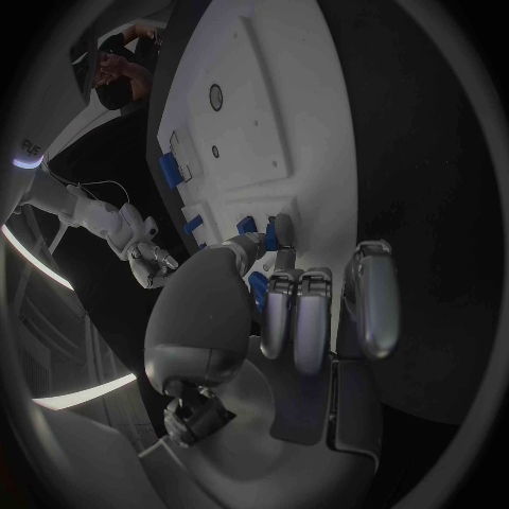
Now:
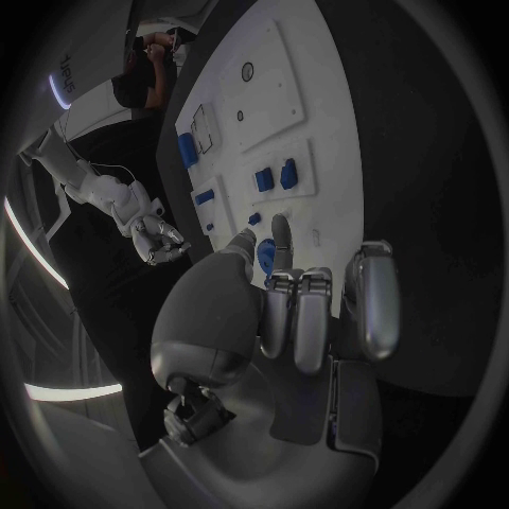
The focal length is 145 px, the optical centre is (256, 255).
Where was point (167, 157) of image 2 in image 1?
[156, 164]
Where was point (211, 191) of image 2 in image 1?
[199, 217]
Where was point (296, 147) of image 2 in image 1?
[280, 206]
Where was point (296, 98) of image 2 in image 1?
[277, 145]
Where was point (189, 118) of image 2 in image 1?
[168, 135]
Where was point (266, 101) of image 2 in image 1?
[241, 141]
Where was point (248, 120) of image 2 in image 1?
[224, 159]
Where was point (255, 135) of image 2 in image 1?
[233, 178]
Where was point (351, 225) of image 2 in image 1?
[338, 290]
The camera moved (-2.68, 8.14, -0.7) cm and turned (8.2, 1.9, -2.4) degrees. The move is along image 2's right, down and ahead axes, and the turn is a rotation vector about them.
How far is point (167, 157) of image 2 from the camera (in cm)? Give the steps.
Match in image 1: (156, 164)
Lens distortion: too large to triangulate
Depth: about 44.1 cm
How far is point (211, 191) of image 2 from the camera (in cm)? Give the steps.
Match in image 1: (199, 217)
Lens distortion: too large to triangulate
Depth: about 28.1 cm
